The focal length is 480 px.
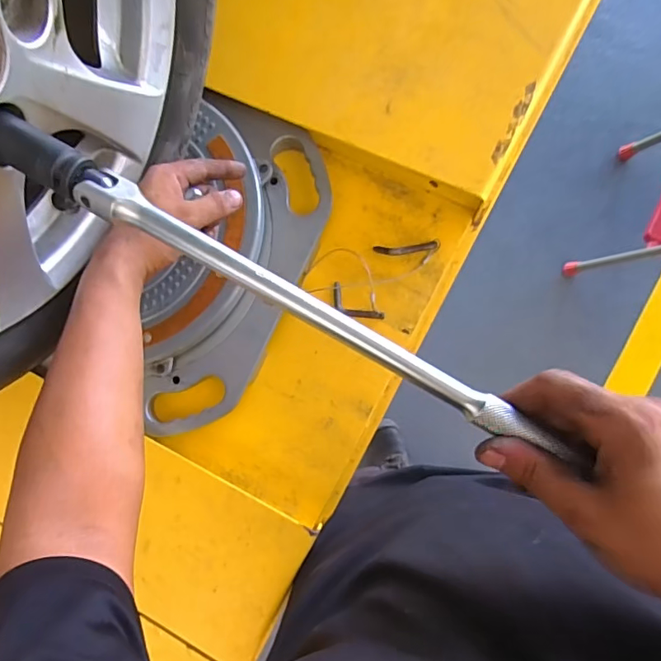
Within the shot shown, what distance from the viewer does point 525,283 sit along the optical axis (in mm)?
1338

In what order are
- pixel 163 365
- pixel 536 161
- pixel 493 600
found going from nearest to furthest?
pixel 493 600 < pixel 163 365 < pixel 536 161

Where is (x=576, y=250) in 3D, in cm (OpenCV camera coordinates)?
(63.5, -19.4, 135.9)

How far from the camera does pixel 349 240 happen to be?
0.584 metres

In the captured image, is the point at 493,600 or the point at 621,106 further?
the point at 621,106

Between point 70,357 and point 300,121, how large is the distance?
1.188ft

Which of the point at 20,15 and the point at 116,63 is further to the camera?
the point at 116,63

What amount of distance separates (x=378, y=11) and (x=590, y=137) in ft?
3.382

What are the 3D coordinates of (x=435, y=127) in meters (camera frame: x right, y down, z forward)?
(0.107, -0.208, 0.554)

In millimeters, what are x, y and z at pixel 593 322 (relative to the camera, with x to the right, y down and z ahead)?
(689, -9, 1354)

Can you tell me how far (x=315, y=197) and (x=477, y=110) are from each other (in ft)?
0.614

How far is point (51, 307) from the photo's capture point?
1.327 ft

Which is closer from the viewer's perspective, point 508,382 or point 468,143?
point 468,143

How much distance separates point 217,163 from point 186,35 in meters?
0.097

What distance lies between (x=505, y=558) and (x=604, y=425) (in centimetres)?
12.9

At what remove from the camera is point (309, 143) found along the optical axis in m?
0.581

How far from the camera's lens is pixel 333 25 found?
58.1cm

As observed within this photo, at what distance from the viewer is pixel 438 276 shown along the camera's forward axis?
57.0cm

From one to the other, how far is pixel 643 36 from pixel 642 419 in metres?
1.600

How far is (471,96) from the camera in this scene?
21.88 inches

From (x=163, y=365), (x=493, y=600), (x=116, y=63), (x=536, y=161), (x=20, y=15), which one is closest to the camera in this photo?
(x=493, y=600)

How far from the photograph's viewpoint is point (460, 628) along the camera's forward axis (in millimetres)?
249

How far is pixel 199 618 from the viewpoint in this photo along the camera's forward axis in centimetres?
46.3
